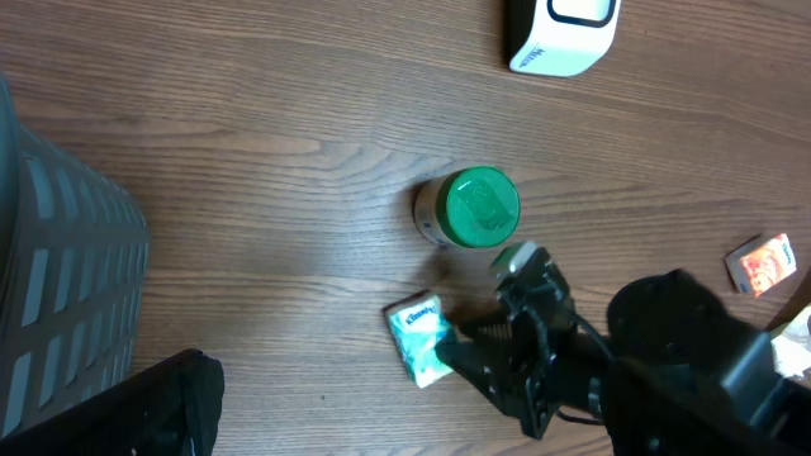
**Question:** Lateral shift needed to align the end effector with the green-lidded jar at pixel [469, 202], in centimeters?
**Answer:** 4.9 centimeters to the right

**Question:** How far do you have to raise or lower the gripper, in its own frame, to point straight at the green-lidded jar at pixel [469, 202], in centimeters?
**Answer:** 5.0 centimeters down

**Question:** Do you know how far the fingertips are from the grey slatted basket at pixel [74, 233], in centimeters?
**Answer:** 16.5 centimeters

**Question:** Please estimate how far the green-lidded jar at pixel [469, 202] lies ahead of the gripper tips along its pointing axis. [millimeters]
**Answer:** 227 millimeters

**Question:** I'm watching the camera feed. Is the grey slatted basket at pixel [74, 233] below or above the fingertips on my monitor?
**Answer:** above

